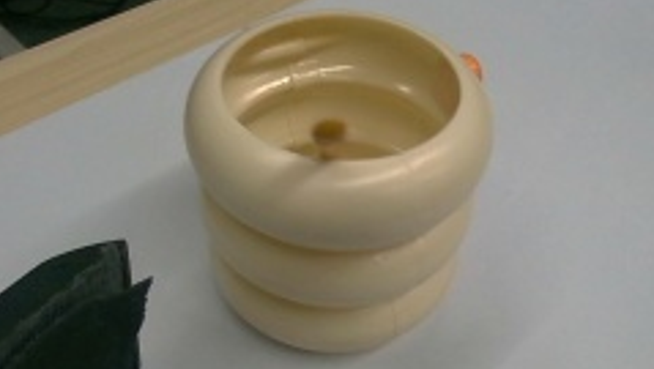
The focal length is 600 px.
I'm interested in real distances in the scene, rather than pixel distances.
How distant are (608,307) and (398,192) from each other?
0.14m

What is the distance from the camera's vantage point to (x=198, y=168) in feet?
0.62

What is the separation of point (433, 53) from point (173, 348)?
0.15 meters

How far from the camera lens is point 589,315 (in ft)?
0.82

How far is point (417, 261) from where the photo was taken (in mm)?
200

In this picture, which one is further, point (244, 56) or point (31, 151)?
point (31, 151)

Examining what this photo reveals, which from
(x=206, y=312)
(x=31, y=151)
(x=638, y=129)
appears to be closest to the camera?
(x=206, y=312)

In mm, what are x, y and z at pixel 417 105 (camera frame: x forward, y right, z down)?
(233, 35, -31)

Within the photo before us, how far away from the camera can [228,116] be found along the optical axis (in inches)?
7.20

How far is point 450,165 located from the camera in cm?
18.0

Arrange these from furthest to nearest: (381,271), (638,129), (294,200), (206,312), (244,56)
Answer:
(638,129), (206,312), (244,56), (381,271), (294,200)

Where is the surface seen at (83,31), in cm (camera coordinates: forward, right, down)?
(42.5, -16.7, -10.5)

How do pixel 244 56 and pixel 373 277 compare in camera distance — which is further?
pixel 244 56

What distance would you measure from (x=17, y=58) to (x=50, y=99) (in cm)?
5.2

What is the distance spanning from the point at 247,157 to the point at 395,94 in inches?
3.35

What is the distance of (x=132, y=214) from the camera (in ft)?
0.93

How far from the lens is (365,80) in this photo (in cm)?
24.2

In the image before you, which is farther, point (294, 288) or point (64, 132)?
point (64, 132)

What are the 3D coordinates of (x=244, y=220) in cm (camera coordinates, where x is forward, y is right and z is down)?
(18.4, -2.5, 1.1)

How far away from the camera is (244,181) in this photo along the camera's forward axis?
17.6 centimetres

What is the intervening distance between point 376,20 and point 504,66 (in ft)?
0.58

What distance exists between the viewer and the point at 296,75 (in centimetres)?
24.2

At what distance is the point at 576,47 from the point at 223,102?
0.29 meters
